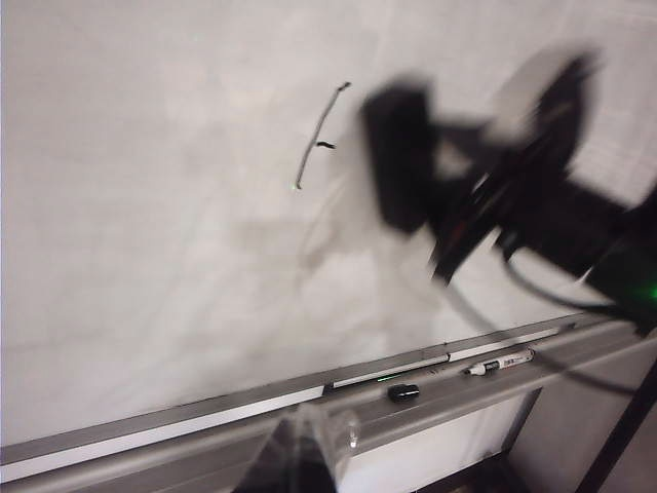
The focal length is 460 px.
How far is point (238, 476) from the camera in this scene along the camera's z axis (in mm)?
411

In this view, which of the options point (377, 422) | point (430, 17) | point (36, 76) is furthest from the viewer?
point (377, 422)

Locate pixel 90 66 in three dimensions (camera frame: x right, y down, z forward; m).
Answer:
(-0.131, -0.097, 0.249)

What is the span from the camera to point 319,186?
1.196ft

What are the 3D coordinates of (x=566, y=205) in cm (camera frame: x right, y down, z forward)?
(14.2, -2.6, 29.0)

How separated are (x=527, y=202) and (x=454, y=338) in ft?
1.09

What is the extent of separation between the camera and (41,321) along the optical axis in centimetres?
30.6

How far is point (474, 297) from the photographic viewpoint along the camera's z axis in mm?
567

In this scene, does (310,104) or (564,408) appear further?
(564,408)

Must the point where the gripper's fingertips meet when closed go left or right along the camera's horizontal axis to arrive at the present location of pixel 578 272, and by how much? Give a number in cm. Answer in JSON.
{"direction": "right", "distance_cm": 16.0}

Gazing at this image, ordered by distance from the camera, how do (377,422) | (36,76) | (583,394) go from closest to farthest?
(36,76) < (377,422) < (583,394)

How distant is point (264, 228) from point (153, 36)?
5.90 inches

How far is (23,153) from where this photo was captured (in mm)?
254

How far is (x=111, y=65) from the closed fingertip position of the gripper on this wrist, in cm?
23.8

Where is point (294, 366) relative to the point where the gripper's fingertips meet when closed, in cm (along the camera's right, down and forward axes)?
(-3.3, 7.9, 36.6)

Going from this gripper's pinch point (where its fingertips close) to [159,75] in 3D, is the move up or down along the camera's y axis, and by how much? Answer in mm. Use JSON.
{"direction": "up", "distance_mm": 137}

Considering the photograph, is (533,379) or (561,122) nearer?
(561,122)

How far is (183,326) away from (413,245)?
0.740 feet

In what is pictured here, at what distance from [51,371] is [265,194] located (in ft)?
0.64

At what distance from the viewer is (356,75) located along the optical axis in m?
0.33

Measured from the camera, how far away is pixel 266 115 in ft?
1.02

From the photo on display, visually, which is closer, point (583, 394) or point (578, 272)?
point (578, 272)

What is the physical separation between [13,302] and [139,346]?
91 mm

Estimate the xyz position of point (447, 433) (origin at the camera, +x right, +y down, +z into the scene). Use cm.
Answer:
(33.6, 57.0, 143.4)

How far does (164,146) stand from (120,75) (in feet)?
0.15

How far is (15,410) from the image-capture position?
0.33 meters

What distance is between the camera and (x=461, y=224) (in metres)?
0.29
